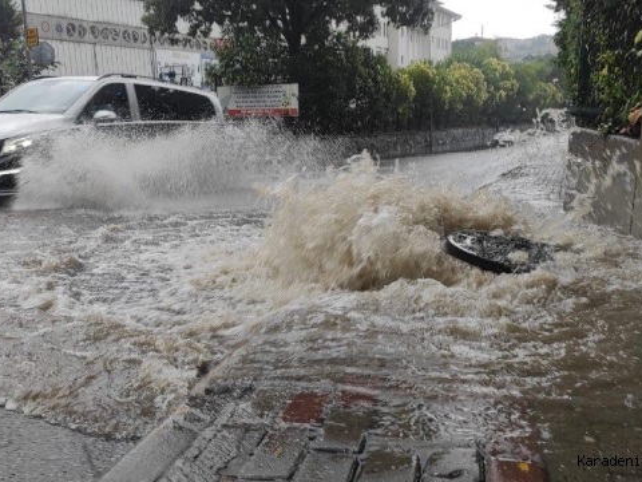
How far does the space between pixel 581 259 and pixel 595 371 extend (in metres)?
2.01

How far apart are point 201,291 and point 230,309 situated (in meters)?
0.55

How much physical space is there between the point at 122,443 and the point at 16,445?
15.6 inches

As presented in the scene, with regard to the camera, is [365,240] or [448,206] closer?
[365,240]

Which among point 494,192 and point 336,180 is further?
point 494,192

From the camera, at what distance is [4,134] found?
837cm

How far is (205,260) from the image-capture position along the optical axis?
18.4 feet

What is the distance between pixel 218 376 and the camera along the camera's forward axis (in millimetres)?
2827

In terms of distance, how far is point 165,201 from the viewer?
31.8 feet

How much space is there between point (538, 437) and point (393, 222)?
8.71 ft

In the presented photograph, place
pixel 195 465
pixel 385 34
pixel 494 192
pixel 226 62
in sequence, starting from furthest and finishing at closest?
pixel 385 34 > pixel 226 62 > pixel 494 192 > pixel 195 465

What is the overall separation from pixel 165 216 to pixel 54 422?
579 cm

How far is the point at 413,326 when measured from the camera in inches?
138

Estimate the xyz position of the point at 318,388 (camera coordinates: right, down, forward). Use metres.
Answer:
(-0.01, 0.60, 2.65)

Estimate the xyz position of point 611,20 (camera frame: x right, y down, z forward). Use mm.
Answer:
(2852, -2161, 6574)

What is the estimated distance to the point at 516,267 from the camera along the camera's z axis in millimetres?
4415

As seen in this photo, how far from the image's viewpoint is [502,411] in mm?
2423

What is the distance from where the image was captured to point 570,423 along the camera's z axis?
7.61ft

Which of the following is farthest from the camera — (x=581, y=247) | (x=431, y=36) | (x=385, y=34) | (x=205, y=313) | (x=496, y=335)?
(x=431, y=36)

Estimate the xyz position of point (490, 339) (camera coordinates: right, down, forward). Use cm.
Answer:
(83, 49, 328)

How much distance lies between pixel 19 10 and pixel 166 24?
457 inches

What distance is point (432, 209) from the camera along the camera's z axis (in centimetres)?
545

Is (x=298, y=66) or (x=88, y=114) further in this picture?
(x=298, y=66)
